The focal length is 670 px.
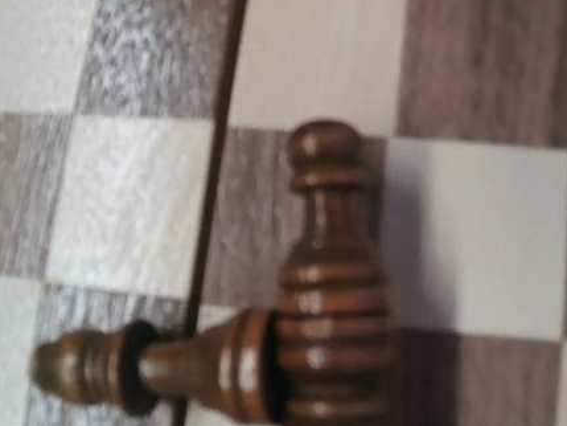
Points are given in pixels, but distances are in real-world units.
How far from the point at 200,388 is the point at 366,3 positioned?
70 mm

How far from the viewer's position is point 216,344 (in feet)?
0.298

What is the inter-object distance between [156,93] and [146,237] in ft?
0.085

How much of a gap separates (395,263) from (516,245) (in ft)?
0.063

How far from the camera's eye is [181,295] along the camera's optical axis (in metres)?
0.111

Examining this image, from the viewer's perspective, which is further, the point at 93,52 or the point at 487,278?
the point at 93,52

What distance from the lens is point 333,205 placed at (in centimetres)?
9.1

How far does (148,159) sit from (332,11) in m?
0.041

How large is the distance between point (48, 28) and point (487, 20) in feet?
0.271

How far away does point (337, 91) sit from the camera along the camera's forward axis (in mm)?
112

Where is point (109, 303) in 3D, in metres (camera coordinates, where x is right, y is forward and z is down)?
(-0.030, 0.113, 0.015)

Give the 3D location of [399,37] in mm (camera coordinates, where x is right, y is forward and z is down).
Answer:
(20, 112, -30)

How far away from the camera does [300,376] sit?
86 mm

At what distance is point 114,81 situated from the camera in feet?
0.396

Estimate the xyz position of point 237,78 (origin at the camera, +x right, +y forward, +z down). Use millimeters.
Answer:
(-8, 116, -23)

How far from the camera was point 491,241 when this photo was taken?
103 millimetres

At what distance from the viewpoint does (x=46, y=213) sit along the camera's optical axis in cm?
11.9

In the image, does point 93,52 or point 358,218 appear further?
point 93,52

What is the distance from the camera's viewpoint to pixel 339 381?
0.085m

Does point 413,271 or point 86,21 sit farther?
point 86,21
